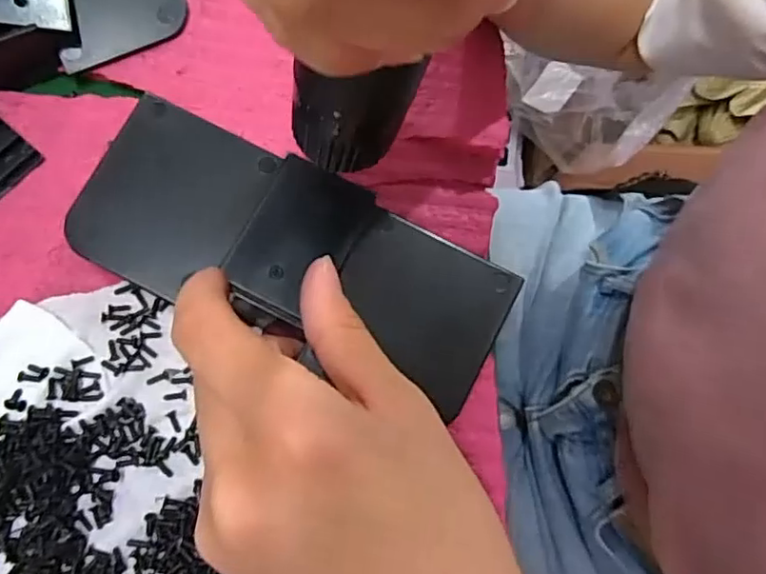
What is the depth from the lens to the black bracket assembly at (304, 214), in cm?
22.5
